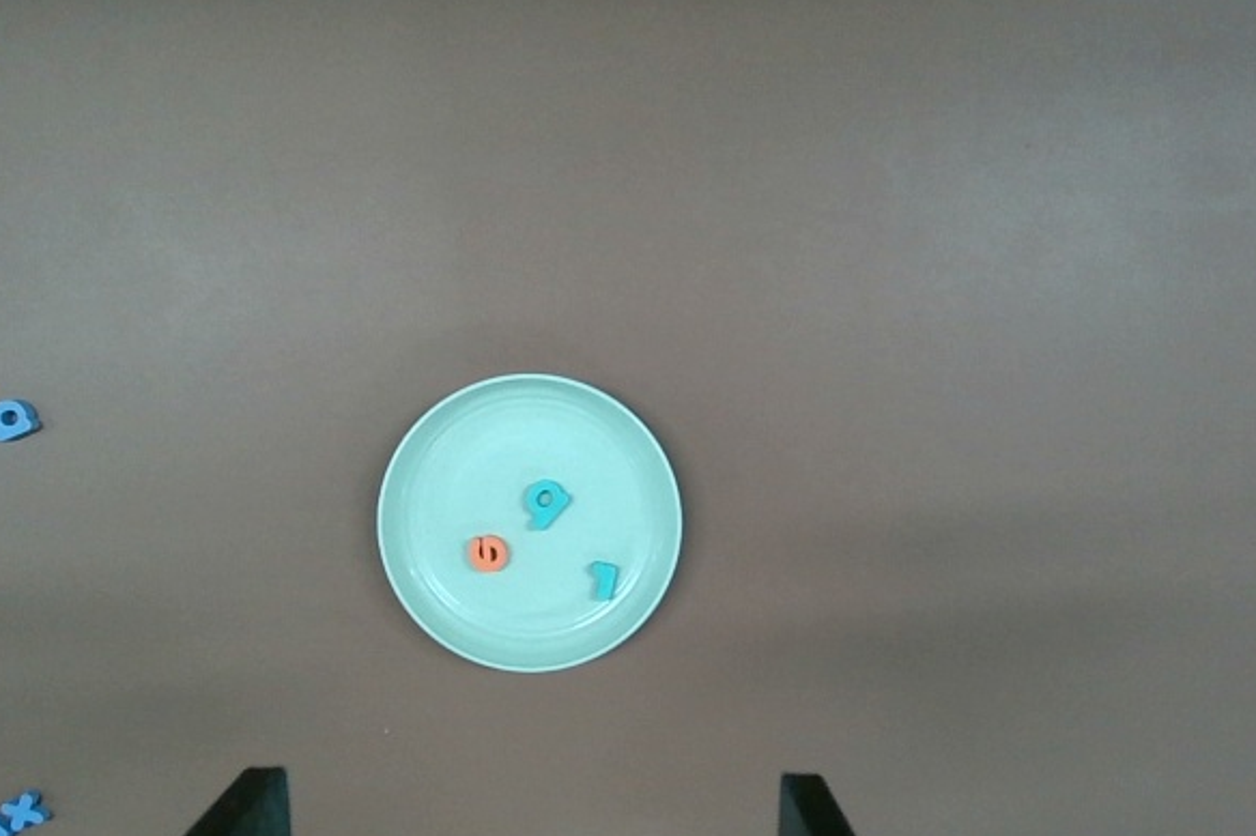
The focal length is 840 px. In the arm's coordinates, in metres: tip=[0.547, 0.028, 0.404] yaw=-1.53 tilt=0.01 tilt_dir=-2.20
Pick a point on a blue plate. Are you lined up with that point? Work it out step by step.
Blue plate: pixel (536, 463)
Where the gripper would land: (570, 505)
Gap right in the image ≈ -0.022 m
Gap up in the image ≈ 0.029 m
Image right, in the arm's axes = (cos(yaw), sin(yaw)) = (cos(-1.53), sin(-1.53)) = (0.041, -0.999)
Image up, in the arm's axes = (-sin(yaw), cos(yaw)) = (0.999, 0.041)
Move = gap right · image right + gap up · image up = -0.022 · (0.041, -0.999) + 0.029 · (0.999, 0.041) = (0.028, 0.023) m
Goal = tip + move = (0.547, 0.028) + (0.028, 0.023) = (0.575, 0.051) m
Length of the move = √(0.028² + 0.023²) = 0.036 m
Lined up (within 0.02 m)? 0.036 ≥ 0.02, so no
